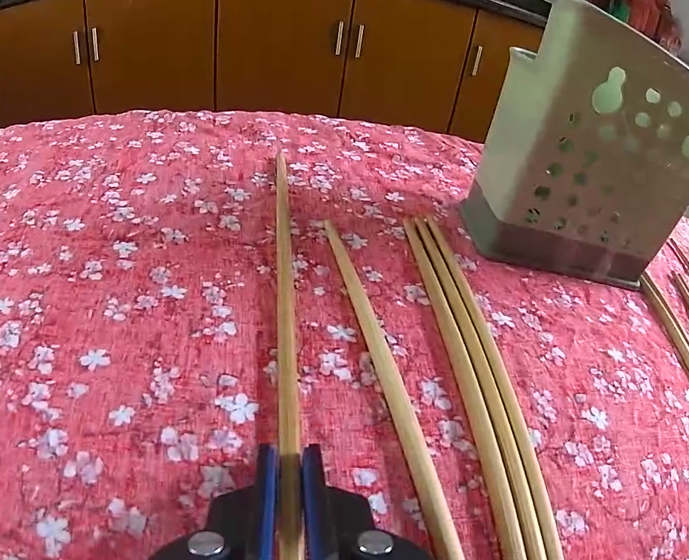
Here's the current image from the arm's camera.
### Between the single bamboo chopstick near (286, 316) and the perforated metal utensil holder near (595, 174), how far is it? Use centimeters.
16.6 centimetres

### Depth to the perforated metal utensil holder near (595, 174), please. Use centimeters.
18.9 centimetres

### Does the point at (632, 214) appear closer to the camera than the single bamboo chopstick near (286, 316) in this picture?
no

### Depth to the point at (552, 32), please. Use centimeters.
15.2 centimetres

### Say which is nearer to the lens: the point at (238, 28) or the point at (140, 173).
the point at (140, 173)

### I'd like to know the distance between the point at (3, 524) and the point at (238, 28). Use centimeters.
126.8 centimetres

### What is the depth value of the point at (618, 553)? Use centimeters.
11.2 centimetres

